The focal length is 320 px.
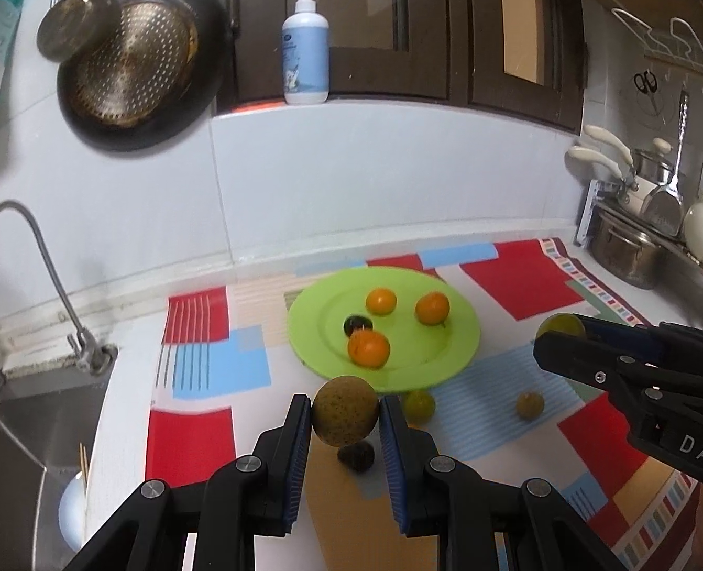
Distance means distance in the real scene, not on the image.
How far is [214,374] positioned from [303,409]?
246 mm

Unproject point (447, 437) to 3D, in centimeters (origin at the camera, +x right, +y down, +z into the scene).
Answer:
(8.3, 12.7, 24.3)

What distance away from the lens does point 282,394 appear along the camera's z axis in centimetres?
28.6

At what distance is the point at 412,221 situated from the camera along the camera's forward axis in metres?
0.487

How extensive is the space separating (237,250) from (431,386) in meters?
0.308

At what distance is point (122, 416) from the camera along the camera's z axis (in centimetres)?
25.0

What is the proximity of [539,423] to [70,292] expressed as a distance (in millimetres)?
626

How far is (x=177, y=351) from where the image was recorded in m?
0.322

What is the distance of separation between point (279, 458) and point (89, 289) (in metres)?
0.468

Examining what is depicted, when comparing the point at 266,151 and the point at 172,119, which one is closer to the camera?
the point at 172,119

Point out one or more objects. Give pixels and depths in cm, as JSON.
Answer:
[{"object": "speckled tan-yellow round fruit", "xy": [344, 408], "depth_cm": 10.3}, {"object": "soap bottle", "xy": [304, 50], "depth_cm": 31.6}, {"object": "round lime-green plastic plate", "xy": [452, 343], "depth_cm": 32.6}, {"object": "tabletop", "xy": [129, 385], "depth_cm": 28.7}]

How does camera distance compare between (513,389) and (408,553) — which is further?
(513,389)

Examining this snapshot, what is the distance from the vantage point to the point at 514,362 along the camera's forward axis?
0.317m

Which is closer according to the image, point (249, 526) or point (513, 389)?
point (249, 526)

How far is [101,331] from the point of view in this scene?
0.366m

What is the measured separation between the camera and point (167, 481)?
0.625 ft

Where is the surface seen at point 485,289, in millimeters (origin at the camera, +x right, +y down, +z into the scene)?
(194, 2, 440)

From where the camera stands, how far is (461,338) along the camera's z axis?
33.0cm
